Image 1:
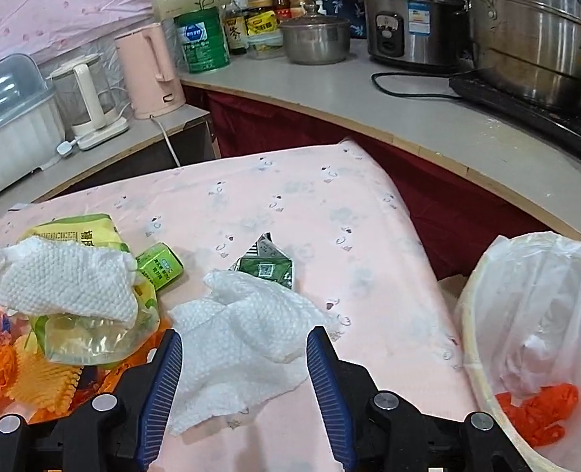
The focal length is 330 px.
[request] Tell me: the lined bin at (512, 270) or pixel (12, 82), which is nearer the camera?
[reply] lined bin at (512, 270)
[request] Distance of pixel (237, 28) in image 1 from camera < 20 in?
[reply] No
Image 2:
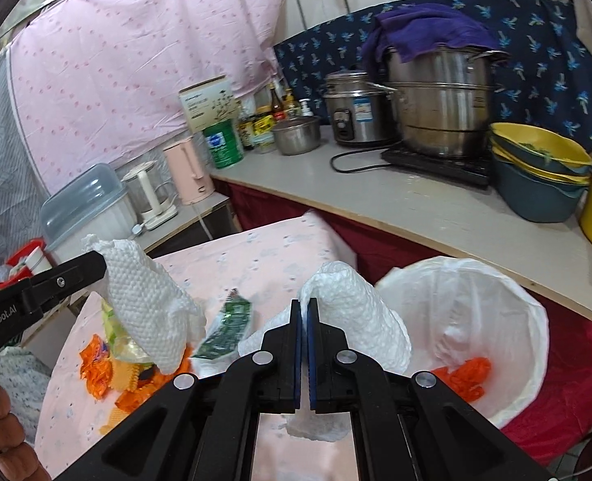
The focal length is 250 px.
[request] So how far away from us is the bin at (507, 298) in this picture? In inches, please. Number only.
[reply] 9.9
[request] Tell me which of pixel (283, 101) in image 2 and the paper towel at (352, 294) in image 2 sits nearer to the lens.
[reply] paper towel at (352, 294) in image 2
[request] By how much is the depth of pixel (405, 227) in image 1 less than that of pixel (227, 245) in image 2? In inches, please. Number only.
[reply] 8.3
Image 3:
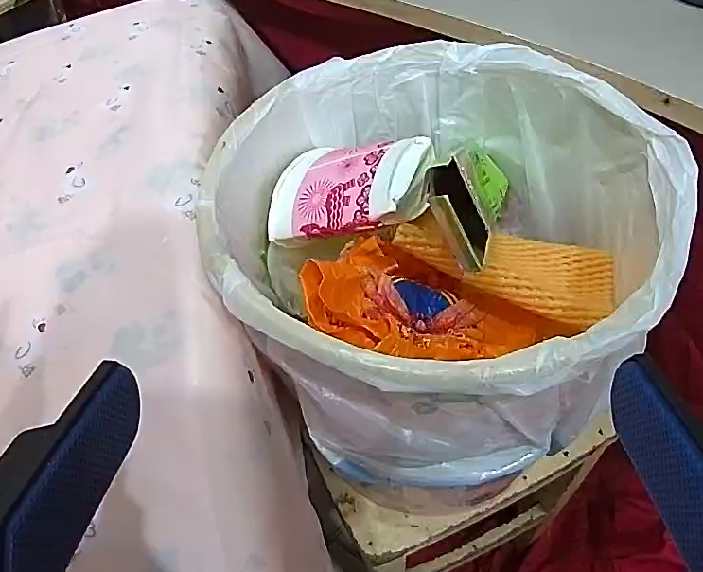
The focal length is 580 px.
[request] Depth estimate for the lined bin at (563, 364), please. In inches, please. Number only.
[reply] 8.0
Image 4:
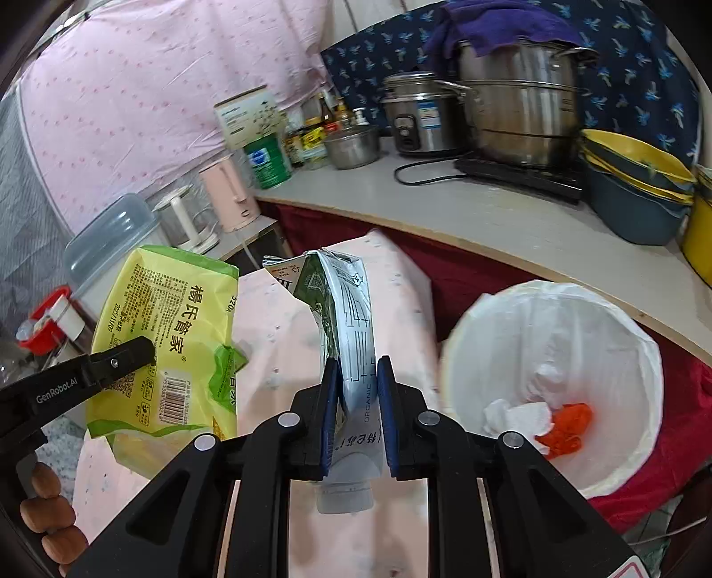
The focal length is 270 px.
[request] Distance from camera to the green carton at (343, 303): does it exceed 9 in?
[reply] No
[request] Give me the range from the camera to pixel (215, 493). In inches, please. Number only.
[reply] 2.1
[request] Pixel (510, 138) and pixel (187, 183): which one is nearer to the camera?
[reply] pixel (510, 138)
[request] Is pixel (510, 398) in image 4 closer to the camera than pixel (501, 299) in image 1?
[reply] No
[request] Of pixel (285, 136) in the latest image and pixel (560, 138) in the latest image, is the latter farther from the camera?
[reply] No
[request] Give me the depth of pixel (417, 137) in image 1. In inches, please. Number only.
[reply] 16.5
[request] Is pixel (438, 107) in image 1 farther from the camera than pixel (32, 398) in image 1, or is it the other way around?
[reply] pixel (438, 107) in image 1
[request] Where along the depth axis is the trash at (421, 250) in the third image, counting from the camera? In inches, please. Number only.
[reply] 12.2
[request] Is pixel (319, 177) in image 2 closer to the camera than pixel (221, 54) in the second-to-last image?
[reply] No
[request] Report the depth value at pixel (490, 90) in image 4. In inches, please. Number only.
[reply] 13.6
